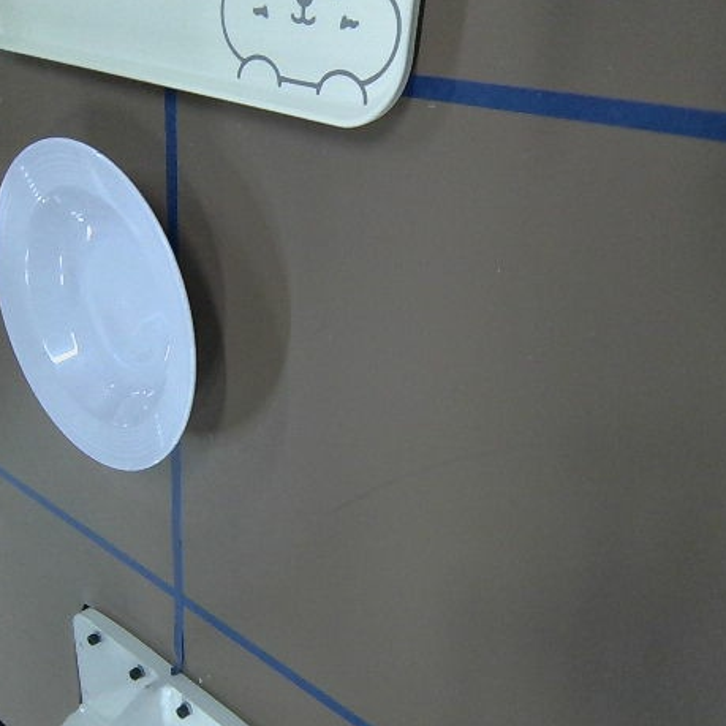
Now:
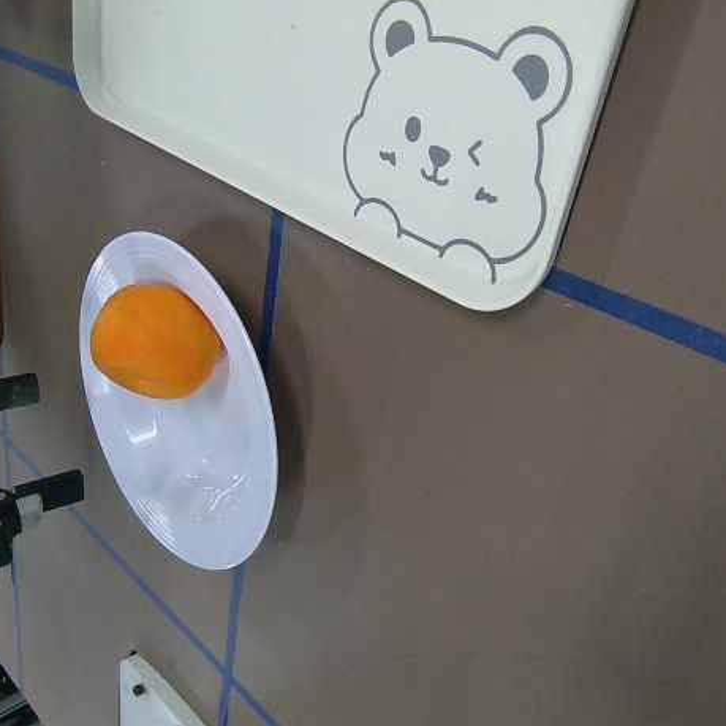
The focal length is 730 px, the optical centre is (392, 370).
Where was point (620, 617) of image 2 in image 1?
[516, 395]
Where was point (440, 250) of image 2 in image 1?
[317, 87]
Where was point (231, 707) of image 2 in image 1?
[186, 629]
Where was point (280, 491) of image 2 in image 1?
[204, 380]
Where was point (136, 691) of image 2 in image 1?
[92, 641]
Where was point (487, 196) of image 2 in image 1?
[350, 23]
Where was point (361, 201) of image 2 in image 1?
[242, 62]
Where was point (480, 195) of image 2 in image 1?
[343, 23]
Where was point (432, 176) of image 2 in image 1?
[301, 18]
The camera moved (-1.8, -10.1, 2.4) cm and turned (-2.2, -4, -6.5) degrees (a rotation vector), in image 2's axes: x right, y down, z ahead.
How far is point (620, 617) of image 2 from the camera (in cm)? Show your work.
Same point in image 1: (516, 395)
Lens distortion: small
With the camera's turn undone = (516, 395) rotated by (2.2, 4, 6.5) degrees = (567, 384)
Shift in y = 384 - 617 = -233 px
Pixels from centre = 384 - 370 = 14 px
Depth = (focal length * move down - pixels from centre * move ahead) / shift = (730 * (-10.1) - 14 * 2.4) / (-233) = (-7373 - 33.6) / (-233) = -7406.6 / (-233) = 31.8 cm
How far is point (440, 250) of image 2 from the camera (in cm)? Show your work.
Same point in image 1: (317, 87)
Lens distortion: small
With the camera's turn undone = (317, 87) rotated by (2.2, 4, 6.5) degrees = (402, 51)
Shift in y = 51 - 250 = -199 px
Pixels from centre = 51 - 370 = -319 px
Depth = (focal length * move down - pixels from centre * move ahead) / shift = (730 * (-10.1) - (-319) * 2.4) / (-199) = (-7373 - (-765.6)) / (-199) = -6607.4 / (-199) = 33.2 cm
